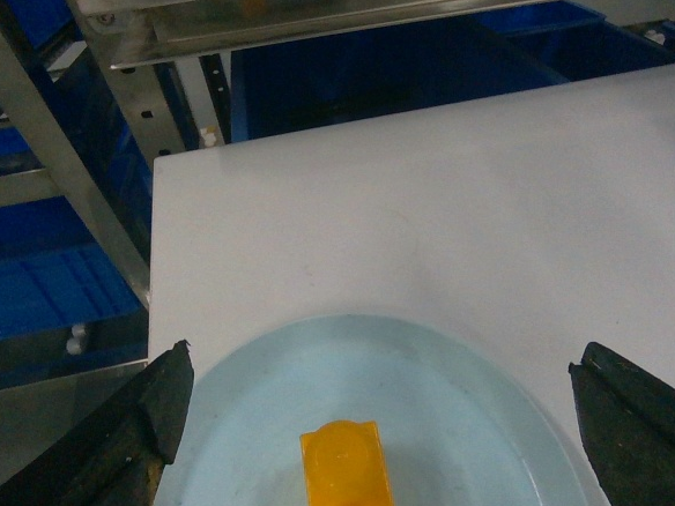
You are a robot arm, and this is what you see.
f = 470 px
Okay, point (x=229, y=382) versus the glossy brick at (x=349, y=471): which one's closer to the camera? The glossy brick at (x=349, y=471)
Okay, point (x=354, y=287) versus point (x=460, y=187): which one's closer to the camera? Point (x=354, y=287)
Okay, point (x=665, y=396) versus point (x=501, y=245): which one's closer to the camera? Point (x=665, y=396)
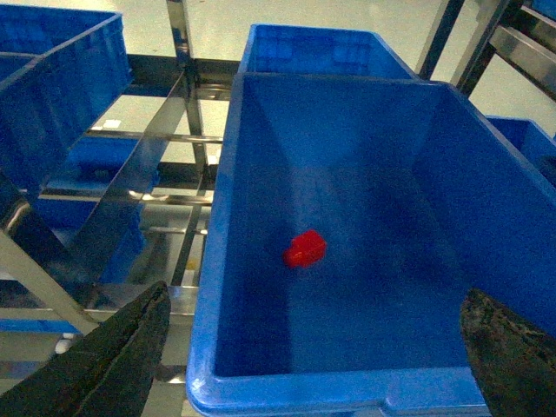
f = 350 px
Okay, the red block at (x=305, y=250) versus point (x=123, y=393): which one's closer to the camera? Point (x=123, y=393)
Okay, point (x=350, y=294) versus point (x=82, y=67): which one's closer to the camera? Point (x=350, y=294)
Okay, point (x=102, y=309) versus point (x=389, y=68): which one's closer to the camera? Point (x=102, y=309)
